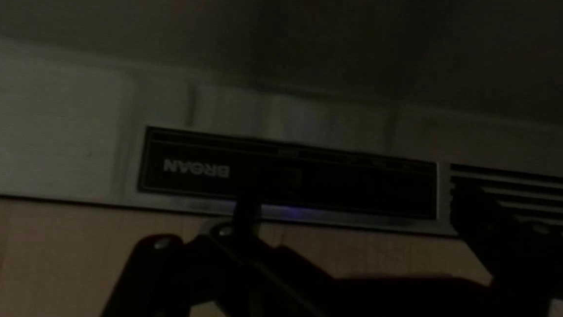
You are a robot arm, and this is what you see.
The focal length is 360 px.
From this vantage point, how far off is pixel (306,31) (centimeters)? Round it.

roughly 14 centimeters

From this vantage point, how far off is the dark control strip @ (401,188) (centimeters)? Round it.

roughly 18 centimeters

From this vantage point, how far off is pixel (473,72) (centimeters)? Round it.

roughly 16 centimeters

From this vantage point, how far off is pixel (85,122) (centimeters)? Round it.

roughly 16 centimeters

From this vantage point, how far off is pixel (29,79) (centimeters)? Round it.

roughly 16 centimeters

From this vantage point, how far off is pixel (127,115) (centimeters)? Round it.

roughly 16 centimeters

